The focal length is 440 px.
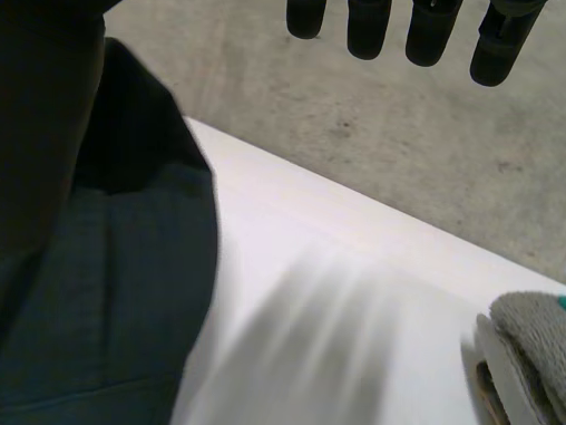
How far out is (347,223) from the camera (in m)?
0.49

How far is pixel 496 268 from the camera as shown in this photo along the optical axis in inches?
20.29

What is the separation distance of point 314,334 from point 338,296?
57 mm

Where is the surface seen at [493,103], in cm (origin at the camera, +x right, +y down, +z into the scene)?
(24.9, -13.0, 51.7)

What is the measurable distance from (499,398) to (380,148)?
38.4cm

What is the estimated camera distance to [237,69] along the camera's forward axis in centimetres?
61.6

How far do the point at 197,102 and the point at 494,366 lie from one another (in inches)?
20.87

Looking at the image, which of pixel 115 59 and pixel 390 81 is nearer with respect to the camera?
pixel 115 59

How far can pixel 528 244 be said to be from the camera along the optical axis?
0.55 m

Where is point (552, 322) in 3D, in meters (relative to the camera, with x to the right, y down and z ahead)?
(0.166, 0.068, 0.268)

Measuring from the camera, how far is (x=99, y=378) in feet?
0.60

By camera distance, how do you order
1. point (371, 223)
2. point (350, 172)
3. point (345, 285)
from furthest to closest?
point (350, 172)
point (371, 223)
point (345, 285)

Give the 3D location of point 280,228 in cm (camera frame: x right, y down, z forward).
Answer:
(-0.3, 1.5, 42.4)

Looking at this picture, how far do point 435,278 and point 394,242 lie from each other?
2.50 inches

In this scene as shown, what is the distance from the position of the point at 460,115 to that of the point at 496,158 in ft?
0.23

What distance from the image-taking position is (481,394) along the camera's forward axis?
287 mm

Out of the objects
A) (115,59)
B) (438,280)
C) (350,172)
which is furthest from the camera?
(350,172)

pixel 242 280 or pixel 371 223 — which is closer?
pixel 242 280

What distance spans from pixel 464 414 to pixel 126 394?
205 mm

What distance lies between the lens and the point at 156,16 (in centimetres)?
63.5

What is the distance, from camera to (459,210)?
56.9 centimetres

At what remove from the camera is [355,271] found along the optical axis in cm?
39.0
